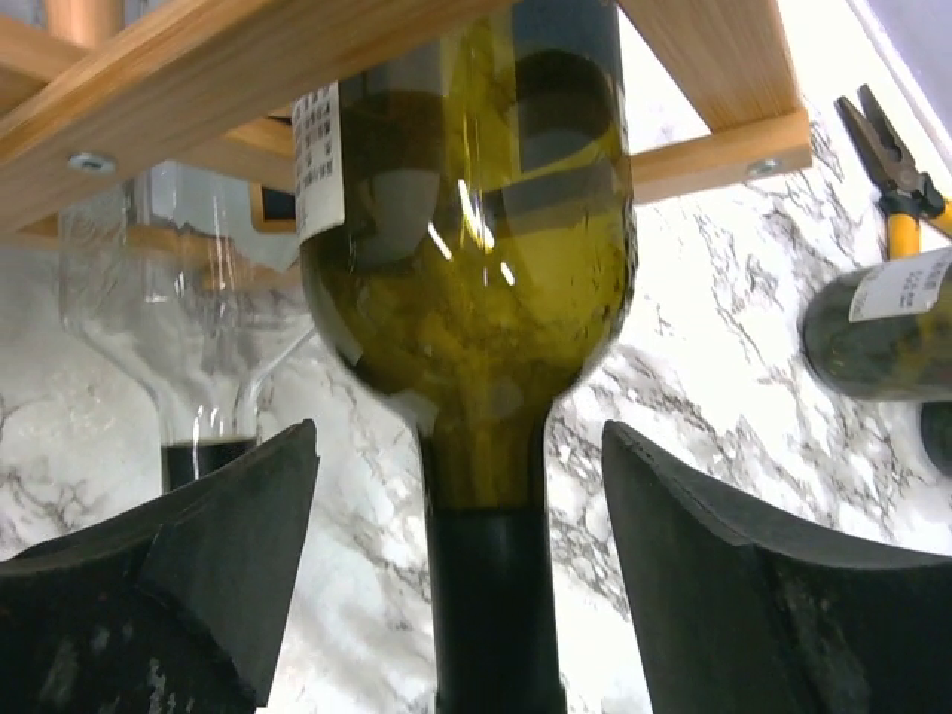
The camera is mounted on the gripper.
If this photo were flipped vertically, which side would the bottle at (878, 327) be on, left or right?
Answer:
Right.
Would a small pan to the left move the rack at (180, 88) closer to the edge of the picture?
Answer:
No.
